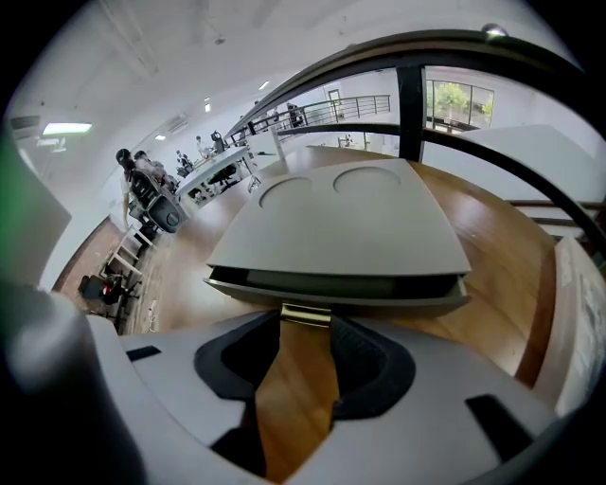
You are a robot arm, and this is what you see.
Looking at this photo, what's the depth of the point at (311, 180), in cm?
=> 19.2 cm.
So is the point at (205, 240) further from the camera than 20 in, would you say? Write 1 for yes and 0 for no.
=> 0
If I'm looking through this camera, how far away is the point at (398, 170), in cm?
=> 15.4 cm.
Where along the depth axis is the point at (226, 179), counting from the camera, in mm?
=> 2492 mm.
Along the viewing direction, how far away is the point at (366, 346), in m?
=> 0.073 m.
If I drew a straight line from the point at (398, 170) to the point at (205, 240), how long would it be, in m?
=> 0.379 m.
